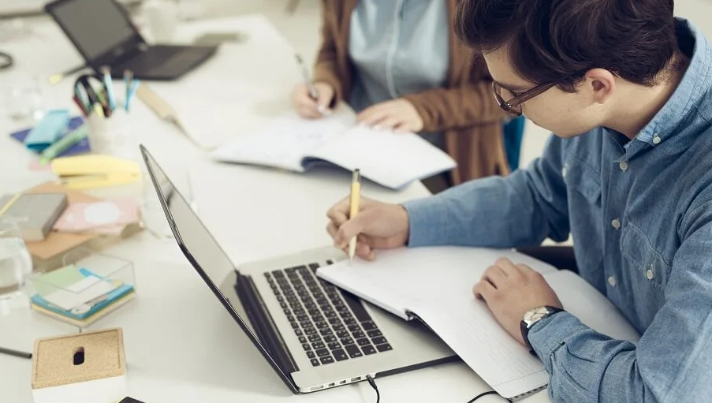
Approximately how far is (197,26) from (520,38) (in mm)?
1774

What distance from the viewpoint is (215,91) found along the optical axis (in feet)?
6.81

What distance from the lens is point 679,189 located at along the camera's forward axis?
3.37 ft

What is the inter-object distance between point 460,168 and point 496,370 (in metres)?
1.05

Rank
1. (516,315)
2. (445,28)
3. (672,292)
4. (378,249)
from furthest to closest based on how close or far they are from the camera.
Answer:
1. (445,28)
2. (378,249)
3. (516,315)
4. (672,292)

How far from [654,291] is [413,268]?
375 millimetres

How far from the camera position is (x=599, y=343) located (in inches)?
39.7

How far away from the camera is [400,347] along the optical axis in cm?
111

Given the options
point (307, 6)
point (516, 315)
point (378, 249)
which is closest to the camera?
point (516, 315)

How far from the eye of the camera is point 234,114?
1.93 m

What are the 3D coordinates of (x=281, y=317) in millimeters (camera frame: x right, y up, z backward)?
(-110, -172, -1185)

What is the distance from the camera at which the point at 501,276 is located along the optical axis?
120 cm

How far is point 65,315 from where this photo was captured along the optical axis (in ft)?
3.87

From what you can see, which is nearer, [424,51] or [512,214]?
[512,214]

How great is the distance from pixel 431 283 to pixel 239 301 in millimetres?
300

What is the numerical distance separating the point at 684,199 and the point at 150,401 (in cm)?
72

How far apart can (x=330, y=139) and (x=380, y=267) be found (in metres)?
0.51

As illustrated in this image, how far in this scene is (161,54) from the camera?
2.29 metres

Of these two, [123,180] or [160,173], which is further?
[123,180]

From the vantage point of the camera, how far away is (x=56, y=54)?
2.32m

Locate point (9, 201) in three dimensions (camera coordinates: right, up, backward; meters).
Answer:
(-0.62, 0.00, -1.43)

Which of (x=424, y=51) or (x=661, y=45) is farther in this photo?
(x=424, y=51)

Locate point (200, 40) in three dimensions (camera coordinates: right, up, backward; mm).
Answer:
(-475, 492, -2436)
